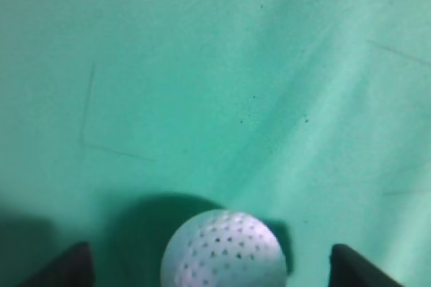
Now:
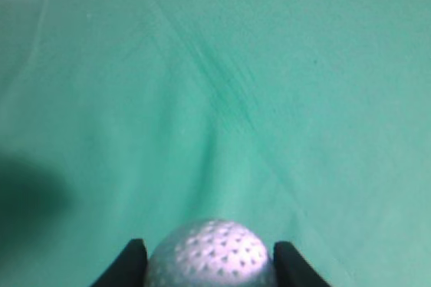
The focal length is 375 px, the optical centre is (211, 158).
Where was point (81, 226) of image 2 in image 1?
out of view
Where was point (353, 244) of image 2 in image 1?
out of view
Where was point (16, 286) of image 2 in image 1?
out of view
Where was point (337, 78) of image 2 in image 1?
out of view
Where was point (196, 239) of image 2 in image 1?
moved
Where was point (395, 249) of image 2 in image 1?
out of view
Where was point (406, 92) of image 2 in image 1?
out of view
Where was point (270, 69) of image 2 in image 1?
out of view
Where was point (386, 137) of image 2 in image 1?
out of view
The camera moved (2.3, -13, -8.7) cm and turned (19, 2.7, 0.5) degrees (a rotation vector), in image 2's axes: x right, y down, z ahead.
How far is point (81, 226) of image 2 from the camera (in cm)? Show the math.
In image 1: out of view, so can't triangulate
Estimated depth ≈ 24.7 cm
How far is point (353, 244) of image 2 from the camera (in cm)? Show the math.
In image 1: out of view, so can't triangulate
Estimated depth ≈ 25.2 cm
